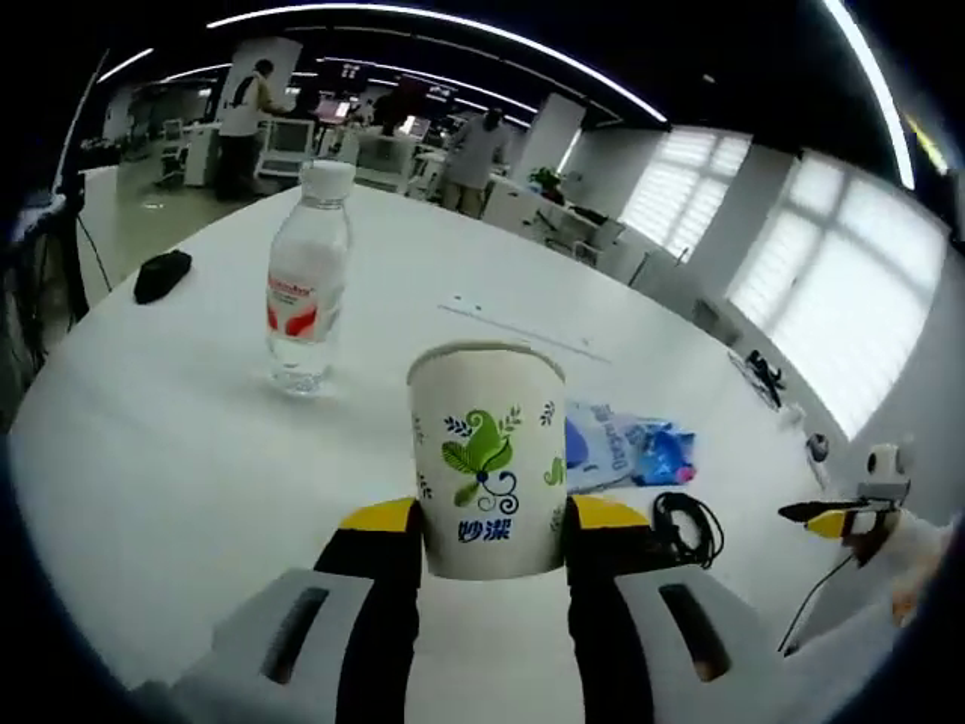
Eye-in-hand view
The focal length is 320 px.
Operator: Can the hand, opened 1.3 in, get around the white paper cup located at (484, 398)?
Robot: nope
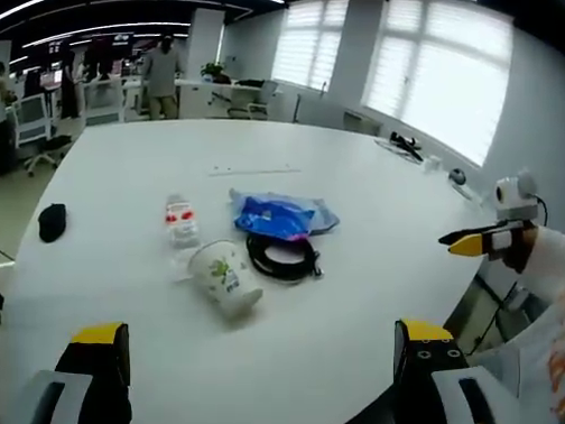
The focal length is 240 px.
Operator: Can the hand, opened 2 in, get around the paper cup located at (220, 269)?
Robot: nope
